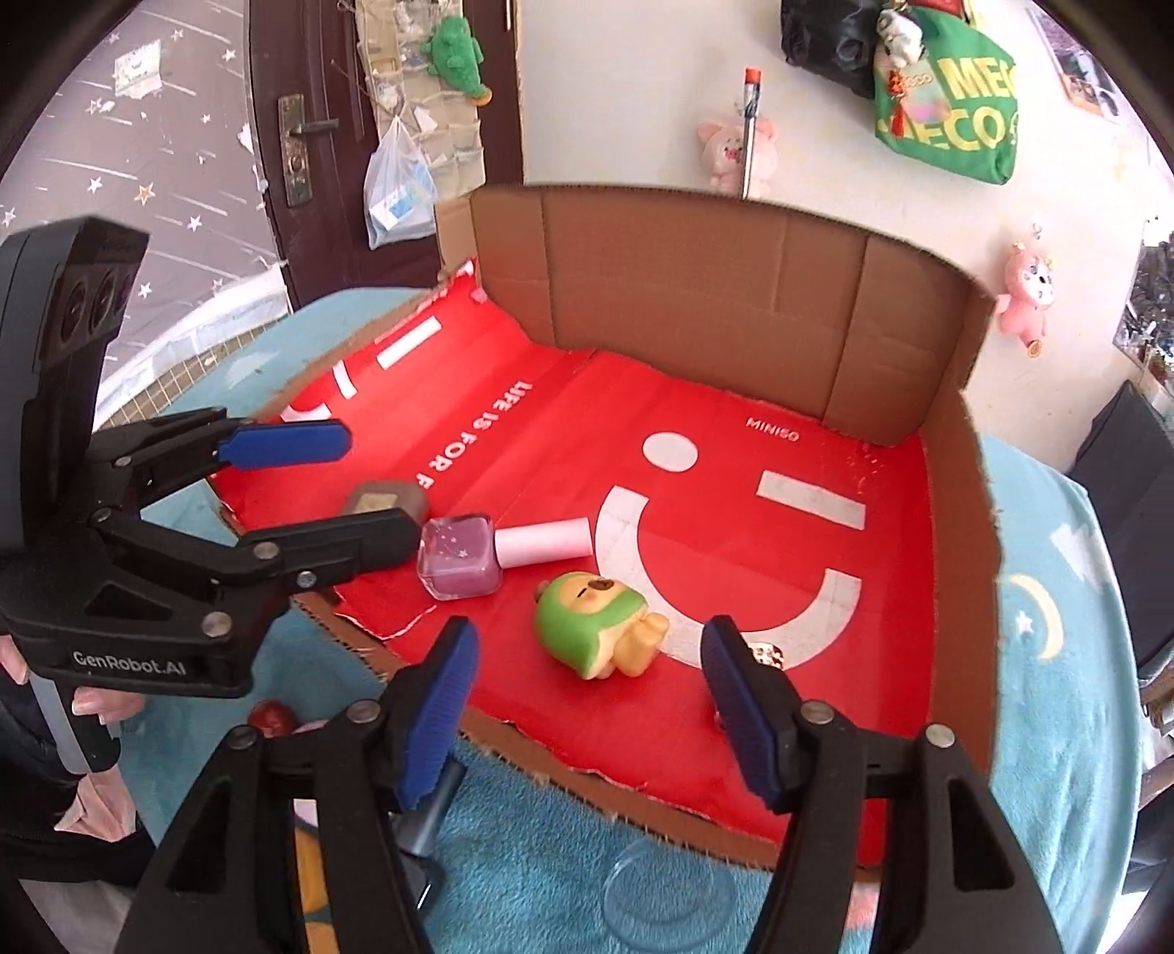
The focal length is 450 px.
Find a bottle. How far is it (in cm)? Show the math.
Location: (462, 558)
Endpoints: (417, 562), (592, 541)
Span in the image = sqrt((592 - 417)^2 + (562 - 541)^2) = 176 px
Actual span ≈ 7.8 cm
Distance from the camera = focal length * actual span / span in the image = 450 * 7.8 / 176 = 19.9 cm
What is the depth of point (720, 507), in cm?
23.3
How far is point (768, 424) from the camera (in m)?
0.278
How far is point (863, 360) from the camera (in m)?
0.228
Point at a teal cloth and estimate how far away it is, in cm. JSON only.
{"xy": [527, 859], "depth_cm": 12.5}
